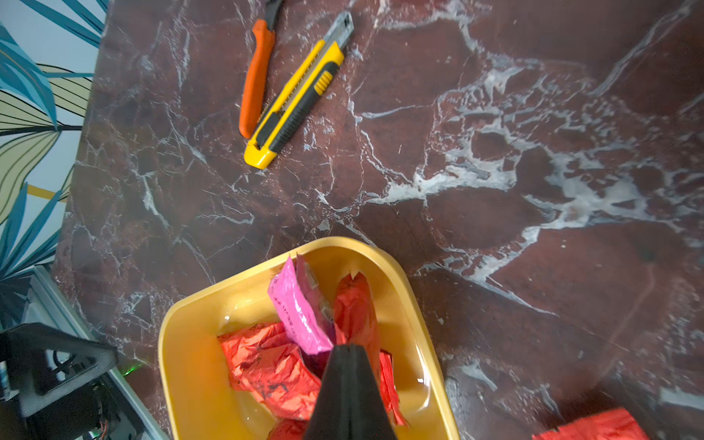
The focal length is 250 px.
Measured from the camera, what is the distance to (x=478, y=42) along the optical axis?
0.613ft

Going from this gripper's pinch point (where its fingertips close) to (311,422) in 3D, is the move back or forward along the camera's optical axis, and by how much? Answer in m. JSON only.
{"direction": "back", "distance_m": 0.034}

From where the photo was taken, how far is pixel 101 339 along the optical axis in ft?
1.300

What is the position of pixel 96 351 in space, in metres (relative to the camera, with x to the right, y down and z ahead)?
(-0.208, 0.105, 0.206)

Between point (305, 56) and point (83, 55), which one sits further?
point (83, 55)

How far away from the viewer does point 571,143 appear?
16.5 cm

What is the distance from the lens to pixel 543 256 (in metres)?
0.171

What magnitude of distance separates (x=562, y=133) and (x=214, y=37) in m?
0.364

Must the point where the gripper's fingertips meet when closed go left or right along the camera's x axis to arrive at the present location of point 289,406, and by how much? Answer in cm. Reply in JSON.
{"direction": "left", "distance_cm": 4.3}

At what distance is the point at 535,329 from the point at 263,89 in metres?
0.306

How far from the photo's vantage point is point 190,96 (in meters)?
0.315

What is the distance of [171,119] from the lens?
12.97 inches

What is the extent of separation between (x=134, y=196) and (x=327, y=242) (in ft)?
1.188

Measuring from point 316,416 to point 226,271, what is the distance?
0.262m

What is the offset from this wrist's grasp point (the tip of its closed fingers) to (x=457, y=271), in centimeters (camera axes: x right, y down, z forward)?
(8.7, -1.1, 9.7)

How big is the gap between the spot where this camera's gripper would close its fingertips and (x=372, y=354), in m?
0.038

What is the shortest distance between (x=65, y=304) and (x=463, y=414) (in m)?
0.649

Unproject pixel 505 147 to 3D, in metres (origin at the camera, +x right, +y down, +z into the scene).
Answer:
(0.116, -0.046, 0.180)

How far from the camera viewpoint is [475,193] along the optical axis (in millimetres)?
187

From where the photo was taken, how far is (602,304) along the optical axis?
0.520ft

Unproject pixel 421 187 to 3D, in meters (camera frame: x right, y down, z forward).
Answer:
(0.062, -0.022, 0.203)

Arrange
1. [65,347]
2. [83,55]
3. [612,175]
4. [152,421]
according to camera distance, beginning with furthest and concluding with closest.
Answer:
[83,55], [152,421], [65,347], [612,175]

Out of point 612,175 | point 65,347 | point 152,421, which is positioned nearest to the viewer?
point 612,175

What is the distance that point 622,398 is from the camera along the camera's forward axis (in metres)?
0.155

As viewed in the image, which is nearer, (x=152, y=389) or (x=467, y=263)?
(x=467, y=263)

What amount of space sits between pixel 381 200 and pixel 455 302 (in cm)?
9.6

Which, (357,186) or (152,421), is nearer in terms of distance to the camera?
(357,186)
